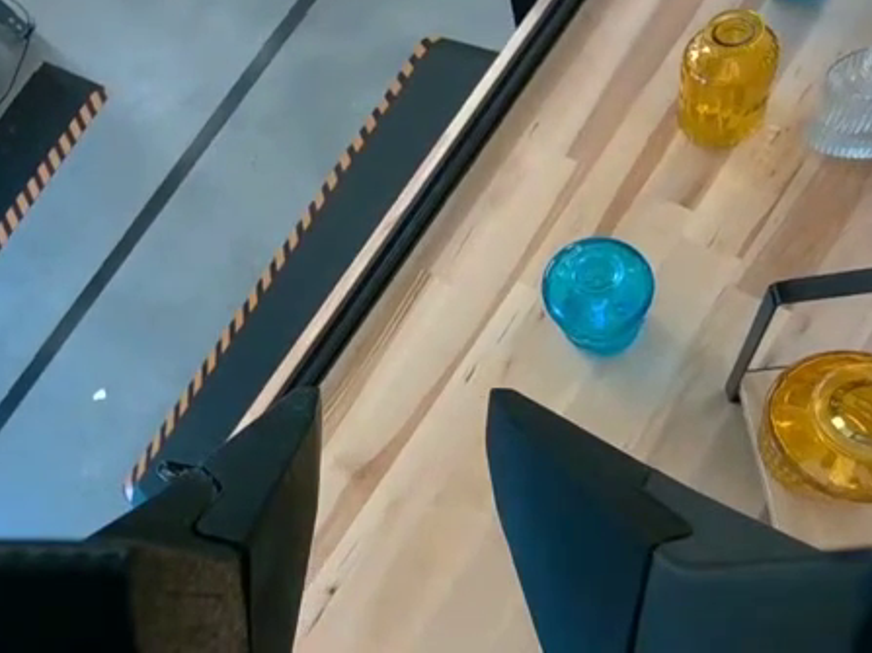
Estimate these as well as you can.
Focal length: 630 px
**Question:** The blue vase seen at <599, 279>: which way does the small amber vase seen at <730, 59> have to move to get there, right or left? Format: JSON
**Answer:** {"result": "left"}

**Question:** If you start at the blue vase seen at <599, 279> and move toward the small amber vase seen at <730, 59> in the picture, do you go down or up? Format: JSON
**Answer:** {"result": "up"}

